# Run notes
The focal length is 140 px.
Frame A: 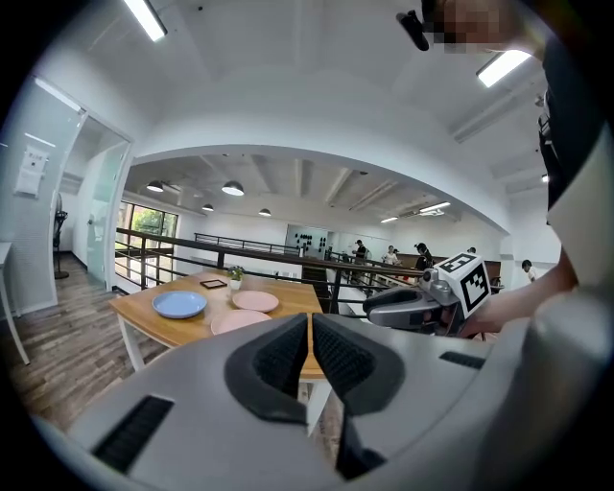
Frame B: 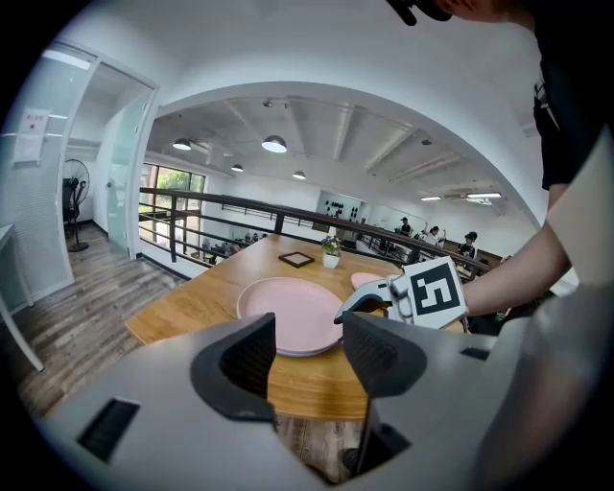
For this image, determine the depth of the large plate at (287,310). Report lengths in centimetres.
34 centimetres
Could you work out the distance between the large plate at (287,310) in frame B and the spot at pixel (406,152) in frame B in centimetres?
529 centimetres
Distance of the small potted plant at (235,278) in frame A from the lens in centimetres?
88 centimetres
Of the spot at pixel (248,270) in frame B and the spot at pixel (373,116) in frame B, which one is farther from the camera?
the spot at pixel (373,116) in frame B
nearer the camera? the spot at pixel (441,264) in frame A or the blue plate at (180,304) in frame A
the spot at pixel (441,264) in frame A
